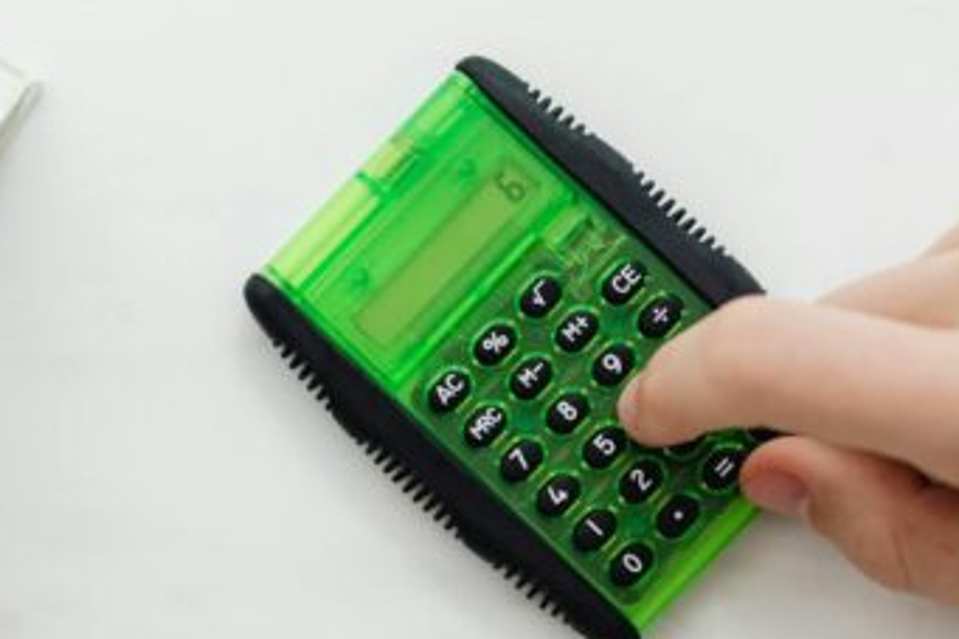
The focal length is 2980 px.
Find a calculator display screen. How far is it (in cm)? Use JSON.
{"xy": [445, 260], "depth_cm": 57.2}
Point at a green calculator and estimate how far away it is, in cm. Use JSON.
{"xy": [518, 347], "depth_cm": 57.0}
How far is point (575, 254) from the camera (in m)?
0.571
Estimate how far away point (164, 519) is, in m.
0.579
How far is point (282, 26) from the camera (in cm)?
57.9
